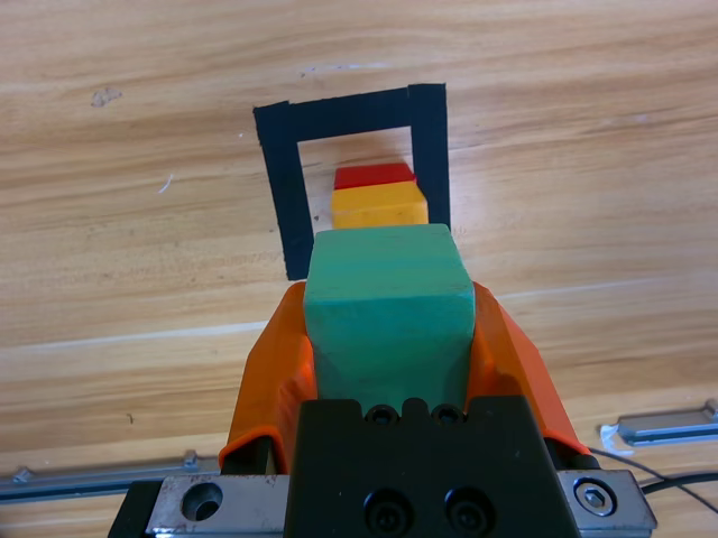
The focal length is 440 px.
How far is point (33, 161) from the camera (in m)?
0.25
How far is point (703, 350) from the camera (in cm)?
30.1
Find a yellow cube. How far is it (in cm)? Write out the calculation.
Position in the image: (380, 206)
Edge pixels: (331, 207), (425, 202)
Size in the image = sqrt((425 - 331)**2 + (207 - 202)**2) = 94 px
True size ~ 3.9 cm
Depth = focal length * true size / size in the image = 440 * 3.9 / 94 = 18.3 cm
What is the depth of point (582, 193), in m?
0.25
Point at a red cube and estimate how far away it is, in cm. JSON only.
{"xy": [373, 175], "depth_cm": 22.6}
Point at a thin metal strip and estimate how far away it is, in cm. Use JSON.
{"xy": [662, 426], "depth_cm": 31.6}
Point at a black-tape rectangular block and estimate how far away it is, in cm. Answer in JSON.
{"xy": [350, 118], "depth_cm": 23.7}
